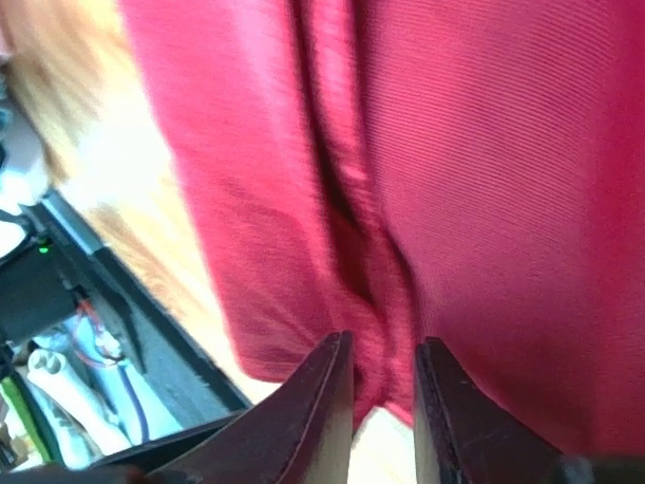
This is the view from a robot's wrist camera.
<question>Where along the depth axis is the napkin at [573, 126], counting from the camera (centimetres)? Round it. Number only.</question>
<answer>10</answer>
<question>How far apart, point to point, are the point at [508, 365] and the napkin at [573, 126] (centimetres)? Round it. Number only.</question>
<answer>6</answer>
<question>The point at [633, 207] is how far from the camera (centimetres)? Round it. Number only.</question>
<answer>9</answer>
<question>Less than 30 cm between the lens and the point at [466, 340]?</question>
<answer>yes</answer>
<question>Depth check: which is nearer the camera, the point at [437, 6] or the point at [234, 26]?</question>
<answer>point at [437, 6]</answer>
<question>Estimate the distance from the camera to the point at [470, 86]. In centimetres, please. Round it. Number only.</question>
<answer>11</answer>
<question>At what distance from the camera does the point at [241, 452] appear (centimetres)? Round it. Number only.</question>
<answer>8</answer>
